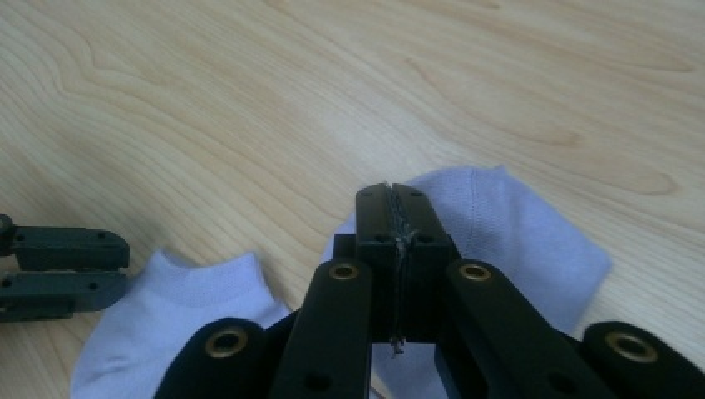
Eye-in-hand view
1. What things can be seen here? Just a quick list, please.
Two black grippers, two pale lavender-blue fabric pieces, wood-grain surface
2. Is the surface at (413,17) further away from the camera than the surface at (547,180)?
Yes.
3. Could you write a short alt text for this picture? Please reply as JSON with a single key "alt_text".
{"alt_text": "Black robot grippers above two pale lavender-blue pieces of fabric on a light wood-grain surface."}
4. Between the fabric at (516,250) and the surface at (69,57), which is further from where the shot was taken?
The surface at (69,57).
5. Next: depth of the surface at (409,34) minus depth of the flat sock at (192,308). No need to be exact. Spell it out.
Forty-nine millimetres.
6. i need the depth for the surface at (592,108)
No need to be exact. Spell it out.
One hundred seventy-four millimetres.
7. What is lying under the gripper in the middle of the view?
A pale lavender-blue piece of fabric is lying under the middle gripper.
